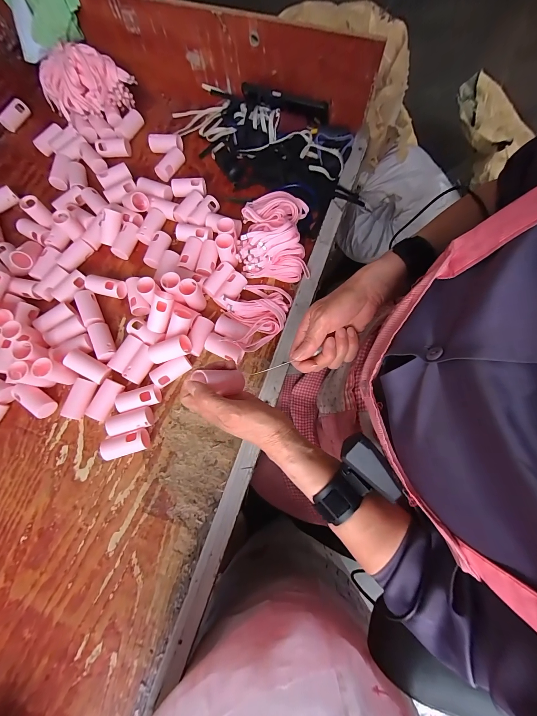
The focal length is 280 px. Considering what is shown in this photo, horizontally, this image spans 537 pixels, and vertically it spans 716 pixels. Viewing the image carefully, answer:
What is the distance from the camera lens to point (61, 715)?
343 millimetres

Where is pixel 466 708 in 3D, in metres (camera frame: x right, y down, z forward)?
(0.186, 0.330, 0.260)

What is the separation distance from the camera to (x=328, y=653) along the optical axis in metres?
0.28

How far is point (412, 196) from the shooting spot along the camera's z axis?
2.789 ft

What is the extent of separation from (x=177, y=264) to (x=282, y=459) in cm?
37.9

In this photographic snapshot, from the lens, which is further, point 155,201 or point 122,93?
point 122,93

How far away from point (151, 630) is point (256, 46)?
0.95 m

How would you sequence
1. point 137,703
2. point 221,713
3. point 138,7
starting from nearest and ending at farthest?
point 221,713, point 137,703, point 138,7

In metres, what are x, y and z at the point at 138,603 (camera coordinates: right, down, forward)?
(-0.177, 0.335, 0.377)

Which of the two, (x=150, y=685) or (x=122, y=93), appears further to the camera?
(x=122, y=93)

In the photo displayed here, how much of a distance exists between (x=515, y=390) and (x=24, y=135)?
1000mm

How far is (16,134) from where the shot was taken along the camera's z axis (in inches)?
25.05

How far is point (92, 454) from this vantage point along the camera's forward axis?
0.43 meters

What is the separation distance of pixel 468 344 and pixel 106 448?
1.482ft

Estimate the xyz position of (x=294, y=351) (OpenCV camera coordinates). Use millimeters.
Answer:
(32, -8, 343)

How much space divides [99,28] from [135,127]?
16.7cm

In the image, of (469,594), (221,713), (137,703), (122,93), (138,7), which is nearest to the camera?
(469,594)

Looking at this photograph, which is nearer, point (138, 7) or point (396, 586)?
point (396, 586)

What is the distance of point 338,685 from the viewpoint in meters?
0.24

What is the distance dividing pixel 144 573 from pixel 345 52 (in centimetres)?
86.9

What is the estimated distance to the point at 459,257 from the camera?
0.659 ft

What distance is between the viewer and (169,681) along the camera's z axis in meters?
0.33

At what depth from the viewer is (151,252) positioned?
0.49 metres
